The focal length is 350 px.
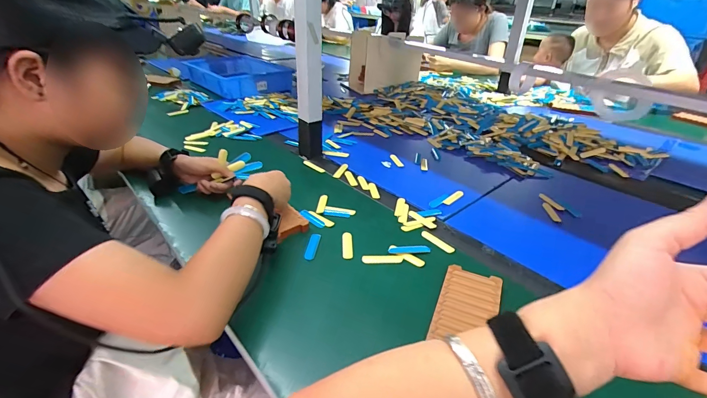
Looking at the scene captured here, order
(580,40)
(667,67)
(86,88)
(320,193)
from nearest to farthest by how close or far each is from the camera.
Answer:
(86,88)
(320,193)
(667,67)
(580,40)

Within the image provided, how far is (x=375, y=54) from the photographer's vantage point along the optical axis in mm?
1225

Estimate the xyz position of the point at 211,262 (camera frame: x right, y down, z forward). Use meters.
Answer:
(-0.160, 0.071, 0.392)

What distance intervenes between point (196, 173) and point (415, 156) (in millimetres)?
474

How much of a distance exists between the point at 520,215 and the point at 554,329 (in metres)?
0.464

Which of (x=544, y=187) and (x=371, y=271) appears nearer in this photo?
(x=371, y=271)

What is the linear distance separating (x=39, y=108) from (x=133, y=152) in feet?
1.047

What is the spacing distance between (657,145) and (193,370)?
1.187 meters

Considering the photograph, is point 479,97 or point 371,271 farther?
point 479,97

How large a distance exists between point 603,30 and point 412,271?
1409 mm

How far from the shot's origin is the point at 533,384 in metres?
0.207

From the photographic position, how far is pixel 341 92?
4.118ft

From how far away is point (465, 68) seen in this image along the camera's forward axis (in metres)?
1.568

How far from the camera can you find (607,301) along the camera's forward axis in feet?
0.697

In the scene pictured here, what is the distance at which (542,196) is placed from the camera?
2.266 feet

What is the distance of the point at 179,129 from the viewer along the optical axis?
1.080 metres

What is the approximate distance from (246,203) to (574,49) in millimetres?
1618

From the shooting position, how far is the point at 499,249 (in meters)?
0.557

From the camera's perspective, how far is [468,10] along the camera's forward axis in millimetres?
1609

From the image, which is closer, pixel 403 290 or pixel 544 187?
pixel 403 290

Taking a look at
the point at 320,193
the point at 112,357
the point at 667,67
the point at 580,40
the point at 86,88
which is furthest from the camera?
the point at 580,40

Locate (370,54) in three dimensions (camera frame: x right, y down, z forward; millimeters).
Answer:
(59, -504, 1221)

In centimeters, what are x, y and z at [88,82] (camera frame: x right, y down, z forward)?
(-31.3, -13.8, 41.4)
